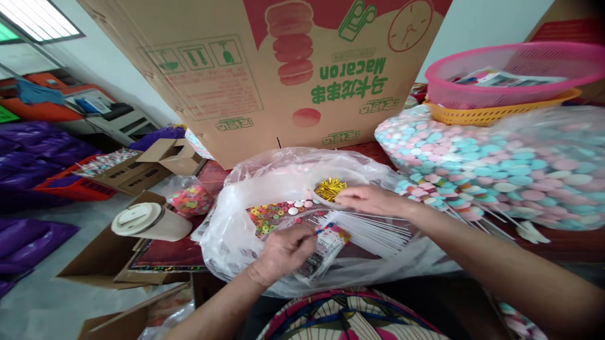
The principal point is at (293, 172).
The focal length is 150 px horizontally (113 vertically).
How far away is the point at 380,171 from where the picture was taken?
1.342 ft

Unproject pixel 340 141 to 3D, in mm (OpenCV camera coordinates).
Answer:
(190, -166, 611)

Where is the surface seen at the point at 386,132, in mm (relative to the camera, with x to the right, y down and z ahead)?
(309, -176, 500)

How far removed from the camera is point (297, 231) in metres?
0.246

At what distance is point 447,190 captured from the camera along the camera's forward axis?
0.355 meters

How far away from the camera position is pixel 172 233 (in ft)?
1.217

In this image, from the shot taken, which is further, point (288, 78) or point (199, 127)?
point (199, 127)

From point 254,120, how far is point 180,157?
1.213 m

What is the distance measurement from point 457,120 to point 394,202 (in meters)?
0.417

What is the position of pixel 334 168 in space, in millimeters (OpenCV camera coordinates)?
(131, -15, 480)

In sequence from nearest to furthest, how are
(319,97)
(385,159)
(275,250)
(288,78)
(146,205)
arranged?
(275,250) → (146,205) → (288,78) → (319,97) → (385,159)

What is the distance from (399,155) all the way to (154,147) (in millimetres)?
1929

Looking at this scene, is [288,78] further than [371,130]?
No

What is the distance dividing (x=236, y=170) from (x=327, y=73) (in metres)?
0.409

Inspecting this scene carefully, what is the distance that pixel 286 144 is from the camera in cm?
55.6

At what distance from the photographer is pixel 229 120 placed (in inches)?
17.44

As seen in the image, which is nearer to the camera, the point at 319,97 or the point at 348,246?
the point at 348,246

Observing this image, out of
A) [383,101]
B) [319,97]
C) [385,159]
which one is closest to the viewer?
[319,97]

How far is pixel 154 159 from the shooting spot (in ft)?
4.322

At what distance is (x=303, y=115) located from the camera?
1.566 ft

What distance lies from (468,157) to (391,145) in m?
0.176

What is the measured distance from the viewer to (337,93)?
44.5cm

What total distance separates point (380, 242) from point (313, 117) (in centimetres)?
49.3
